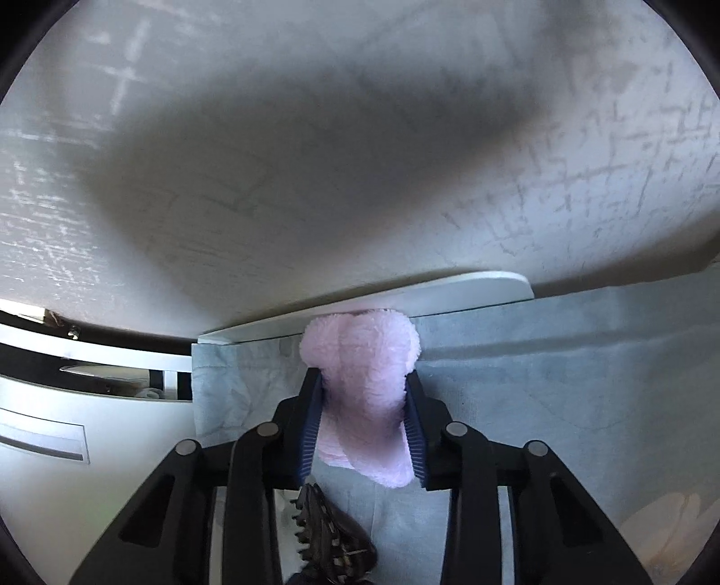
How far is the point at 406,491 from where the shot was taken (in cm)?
10.4

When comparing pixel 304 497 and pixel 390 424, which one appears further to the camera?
pixel 304 497

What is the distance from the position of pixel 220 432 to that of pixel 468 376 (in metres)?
0.23

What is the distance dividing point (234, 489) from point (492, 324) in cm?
9.6

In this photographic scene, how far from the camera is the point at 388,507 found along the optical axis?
10.8cm

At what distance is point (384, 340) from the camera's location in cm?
9.9

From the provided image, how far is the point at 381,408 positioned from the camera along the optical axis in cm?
9.9

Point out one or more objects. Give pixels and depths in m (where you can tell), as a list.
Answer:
- clip [333,544]: 0.118 m
- fluffy pink cloth roll [364,391]: 0.099 m
- textured wall [360,134]

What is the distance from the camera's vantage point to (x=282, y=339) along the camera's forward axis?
0.17 metres

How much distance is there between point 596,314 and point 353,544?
0.17 m

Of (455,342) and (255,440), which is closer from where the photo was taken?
(255,440)

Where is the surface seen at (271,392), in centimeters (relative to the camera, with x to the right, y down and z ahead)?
(-5.8, 5.6, 17.1)

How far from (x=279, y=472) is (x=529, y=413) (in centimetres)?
8.3

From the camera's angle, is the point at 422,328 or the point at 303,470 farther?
the point at 422,328

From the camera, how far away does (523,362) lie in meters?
0.08

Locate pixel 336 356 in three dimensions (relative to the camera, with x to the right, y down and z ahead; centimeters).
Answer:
(-0.9, 1.9, 10.8)

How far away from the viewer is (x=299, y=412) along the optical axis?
0.09 metres

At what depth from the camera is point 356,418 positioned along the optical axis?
0.10 m
